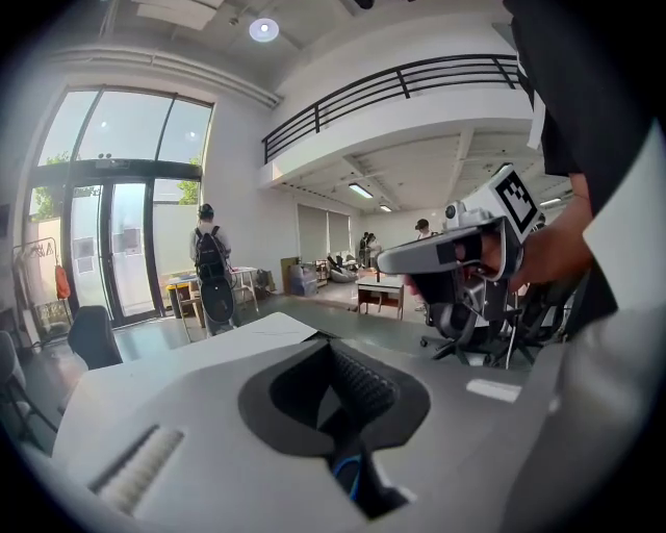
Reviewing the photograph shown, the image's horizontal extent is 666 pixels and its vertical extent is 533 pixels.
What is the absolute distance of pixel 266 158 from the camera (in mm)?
3078

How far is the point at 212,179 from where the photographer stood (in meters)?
2.355

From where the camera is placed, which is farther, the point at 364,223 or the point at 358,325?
the point at 364,223

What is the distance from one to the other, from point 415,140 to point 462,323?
2.597 metres

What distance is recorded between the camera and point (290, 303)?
9.473 ft

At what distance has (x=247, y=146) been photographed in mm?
2786

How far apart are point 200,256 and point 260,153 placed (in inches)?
119.90

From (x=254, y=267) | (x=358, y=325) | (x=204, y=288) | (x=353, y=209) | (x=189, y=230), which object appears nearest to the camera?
(x=204, y=288)

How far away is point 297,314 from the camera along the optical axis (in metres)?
2.327

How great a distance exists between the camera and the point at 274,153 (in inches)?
116.62

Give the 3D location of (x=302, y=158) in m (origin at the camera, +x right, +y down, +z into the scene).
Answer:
(-0.446, -1.746, 2.347)

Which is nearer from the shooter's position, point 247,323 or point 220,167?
point 247,323

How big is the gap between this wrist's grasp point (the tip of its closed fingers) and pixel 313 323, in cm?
209.6

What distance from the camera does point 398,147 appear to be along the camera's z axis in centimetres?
215.7

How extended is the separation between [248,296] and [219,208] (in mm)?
1773

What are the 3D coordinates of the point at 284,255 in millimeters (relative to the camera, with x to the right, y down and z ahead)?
(-1102, -169, 3824)

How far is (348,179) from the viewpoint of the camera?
138.61 inches

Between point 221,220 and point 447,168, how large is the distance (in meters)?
4.731

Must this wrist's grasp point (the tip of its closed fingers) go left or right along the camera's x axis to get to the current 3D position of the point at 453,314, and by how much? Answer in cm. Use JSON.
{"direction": "right", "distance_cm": 77.2}

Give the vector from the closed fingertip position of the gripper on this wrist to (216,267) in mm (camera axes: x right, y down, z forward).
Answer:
(-1184, -4, 1340)

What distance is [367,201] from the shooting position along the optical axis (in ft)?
17.204

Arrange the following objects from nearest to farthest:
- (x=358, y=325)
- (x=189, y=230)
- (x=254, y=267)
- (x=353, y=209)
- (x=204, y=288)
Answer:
(x=204, y=288) → (x=358, y=325) → (x=189, y=230) → (x=254, y=267) → (x=353, y=209)

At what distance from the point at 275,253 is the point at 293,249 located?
58.6 centimetres

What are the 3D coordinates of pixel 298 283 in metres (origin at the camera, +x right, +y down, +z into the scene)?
(-0.748, 0.520, 3.757)

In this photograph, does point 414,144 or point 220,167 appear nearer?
point 414,144

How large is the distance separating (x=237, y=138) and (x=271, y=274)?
3.108m

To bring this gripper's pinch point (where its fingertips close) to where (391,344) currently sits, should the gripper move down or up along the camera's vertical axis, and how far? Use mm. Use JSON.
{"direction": "down", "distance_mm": 784}
